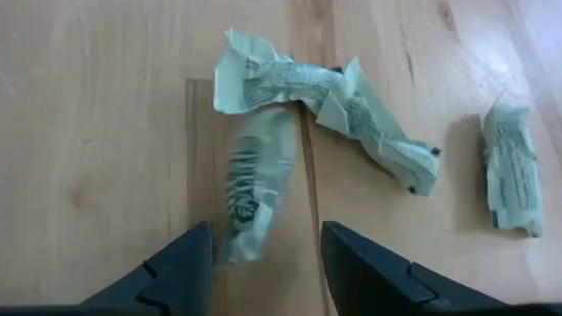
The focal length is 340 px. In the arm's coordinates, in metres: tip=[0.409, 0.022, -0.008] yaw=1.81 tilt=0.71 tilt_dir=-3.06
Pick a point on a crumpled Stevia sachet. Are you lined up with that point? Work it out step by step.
Crumpled Stevia sachet: at (250, 194)
Where the gripper would land if lowered straight down: (273, 240)
Gap right in the picture ≈ -0.009 m
Gap up in the picture ≈ 0.013 m
Picture right, in the arm's axes = (cos(yaw), sin(yaw)) = (cos(1.81), sin(1.81)) = (-0.237, 0.972)
Picture up, in the arm's axes = (-sin(yaw), cos(yaw)) = (-0.972, -0.237)
Move = gap right × picture right + gap up × picture up = -0.009 × (-0.237, 0.972) + 0.013 × (-0.972, -0.237) = (-0.011, -0.012) m
Goal = tip + move = (0.409, 0.022) + (-0.011, -0.012) = (0.398, 0.010) m
Distance to move = √((-0.011)² + (-0.012)²) = 0.016 m
Lined up (within 0.02 m)? 0.016 < 0.02, so yes
